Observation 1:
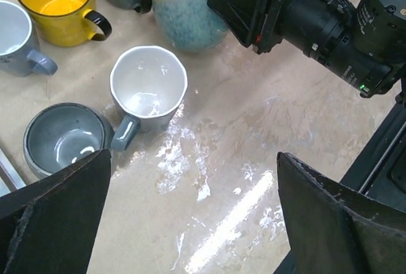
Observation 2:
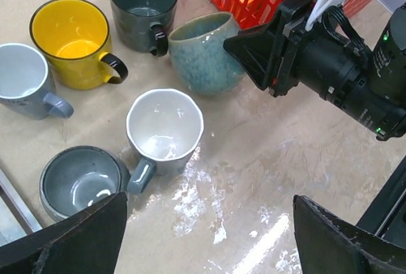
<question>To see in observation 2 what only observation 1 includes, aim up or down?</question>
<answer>down</answer>
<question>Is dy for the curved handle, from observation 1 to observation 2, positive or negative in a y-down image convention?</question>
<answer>positive</answer>
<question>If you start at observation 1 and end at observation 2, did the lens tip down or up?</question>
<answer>up</answer>
